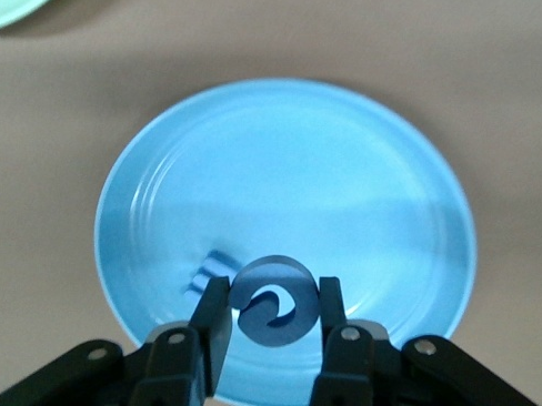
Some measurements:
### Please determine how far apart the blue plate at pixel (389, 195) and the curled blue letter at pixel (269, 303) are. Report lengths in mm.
104 mm

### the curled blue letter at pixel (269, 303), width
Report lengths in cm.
3.1 cm

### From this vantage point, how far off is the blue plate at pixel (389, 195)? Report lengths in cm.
22.9 cm

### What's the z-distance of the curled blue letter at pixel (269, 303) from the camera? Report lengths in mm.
146 mm

